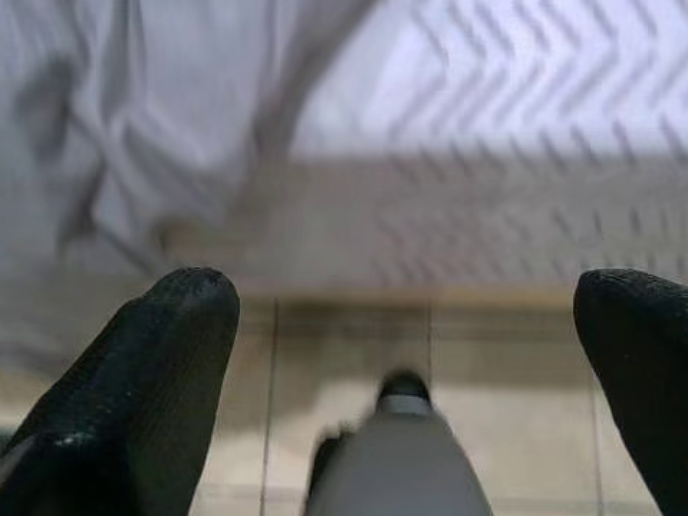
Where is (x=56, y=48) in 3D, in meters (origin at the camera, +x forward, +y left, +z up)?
(0.245, 0.119, 0.087)

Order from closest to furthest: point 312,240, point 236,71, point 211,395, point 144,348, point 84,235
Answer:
point 144,348
point 211,395
point 236,71
point 84,235
point 312,240

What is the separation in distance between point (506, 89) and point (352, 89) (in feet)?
0.25

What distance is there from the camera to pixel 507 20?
0.923 feet

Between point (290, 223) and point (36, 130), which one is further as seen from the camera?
point (290, 223)

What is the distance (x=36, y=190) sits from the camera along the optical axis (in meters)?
0.27

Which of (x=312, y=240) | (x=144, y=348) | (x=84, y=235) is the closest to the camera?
(x=144, y=348)

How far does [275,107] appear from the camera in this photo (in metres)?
0.27

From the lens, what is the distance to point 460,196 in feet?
1.05

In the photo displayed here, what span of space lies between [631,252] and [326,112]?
229 mm

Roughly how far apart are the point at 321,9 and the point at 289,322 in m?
0.49

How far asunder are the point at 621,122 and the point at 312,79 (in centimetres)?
15.1

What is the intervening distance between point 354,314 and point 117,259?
16.49 inches

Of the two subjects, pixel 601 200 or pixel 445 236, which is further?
pixel 445 236

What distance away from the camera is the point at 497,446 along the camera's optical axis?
2.147 feet

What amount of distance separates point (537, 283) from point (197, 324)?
0.40 m

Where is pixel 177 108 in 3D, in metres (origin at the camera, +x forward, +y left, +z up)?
(0.249, 0.070, 0.063)

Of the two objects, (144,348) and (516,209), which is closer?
(144,348)

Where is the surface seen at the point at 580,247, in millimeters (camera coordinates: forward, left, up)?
(374, -156, 6)

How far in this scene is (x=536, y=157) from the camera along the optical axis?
0.29 metres

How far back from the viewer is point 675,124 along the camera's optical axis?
273 mm

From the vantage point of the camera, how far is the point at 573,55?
0.905ft

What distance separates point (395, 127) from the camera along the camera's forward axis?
0.931 ft
